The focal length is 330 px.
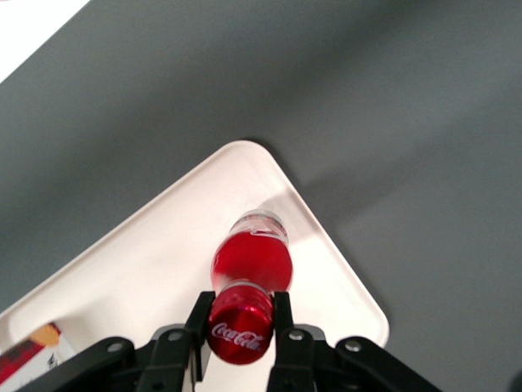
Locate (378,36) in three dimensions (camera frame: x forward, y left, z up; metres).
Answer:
(0.303, -0.109, 0.149)

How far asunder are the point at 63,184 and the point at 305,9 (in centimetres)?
29.5

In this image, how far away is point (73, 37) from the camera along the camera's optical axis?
316mm

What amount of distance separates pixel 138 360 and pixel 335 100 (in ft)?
0.91

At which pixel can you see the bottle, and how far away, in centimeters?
[251,261], 17.2 centimeters

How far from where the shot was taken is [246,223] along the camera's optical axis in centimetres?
23.3

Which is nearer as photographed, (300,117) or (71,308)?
(300,117)

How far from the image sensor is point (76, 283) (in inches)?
13.53

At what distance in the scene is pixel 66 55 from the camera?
318mm

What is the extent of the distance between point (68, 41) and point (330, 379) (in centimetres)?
36.6

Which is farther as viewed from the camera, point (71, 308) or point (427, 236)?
point (71, 308)

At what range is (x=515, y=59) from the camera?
0.30 meters

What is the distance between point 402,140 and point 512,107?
0.11 metres

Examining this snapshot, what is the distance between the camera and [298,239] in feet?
1.07

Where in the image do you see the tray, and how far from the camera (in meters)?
(155,266), 0.337 meters

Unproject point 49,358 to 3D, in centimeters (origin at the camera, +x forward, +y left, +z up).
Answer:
(32.5, 21.3, -16.4)

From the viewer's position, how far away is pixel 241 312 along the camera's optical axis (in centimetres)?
12.4

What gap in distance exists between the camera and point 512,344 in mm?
331
